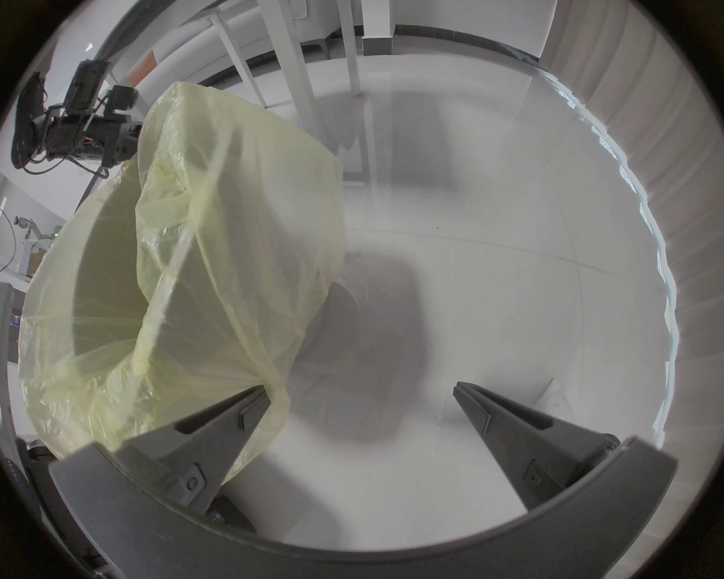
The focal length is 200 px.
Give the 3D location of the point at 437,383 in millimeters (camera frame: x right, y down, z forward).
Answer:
(105, 129, 244)

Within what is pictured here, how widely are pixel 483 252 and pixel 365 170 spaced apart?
0.26 m

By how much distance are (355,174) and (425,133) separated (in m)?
0.21

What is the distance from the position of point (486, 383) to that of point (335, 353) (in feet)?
0.73

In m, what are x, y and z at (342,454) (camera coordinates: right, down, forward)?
(-0.028, 0.238, 0.229)

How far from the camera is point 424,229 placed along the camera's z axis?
0.30 meters

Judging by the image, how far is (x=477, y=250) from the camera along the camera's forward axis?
0.28 metres

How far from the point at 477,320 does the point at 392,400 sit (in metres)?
0.17

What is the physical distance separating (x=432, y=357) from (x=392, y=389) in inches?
2.76

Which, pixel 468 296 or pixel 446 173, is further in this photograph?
pixel 446 173

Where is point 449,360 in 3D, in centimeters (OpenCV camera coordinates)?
(12.2, 9.9, 25.0)

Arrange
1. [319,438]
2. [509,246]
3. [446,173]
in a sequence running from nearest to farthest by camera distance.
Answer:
[319,438] → [509,246] → [446,173]

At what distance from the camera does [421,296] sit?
0.902 ft

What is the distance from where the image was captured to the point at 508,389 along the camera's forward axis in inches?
8.98

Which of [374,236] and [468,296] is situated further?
[374,236]

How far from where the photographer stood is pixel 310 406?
0.824 feet

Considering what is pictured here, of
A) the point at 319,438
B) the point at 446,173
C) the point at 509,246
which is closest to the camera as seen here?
the point at 319,438

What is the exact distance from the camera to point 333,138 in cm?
38.0

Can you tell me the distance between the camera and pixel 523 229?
285 mm

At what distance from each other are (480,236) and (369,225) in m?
0.19

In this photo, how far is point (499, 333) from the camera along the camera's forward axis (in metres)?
0.25

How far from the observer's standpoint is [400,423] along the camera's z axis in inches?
9.25
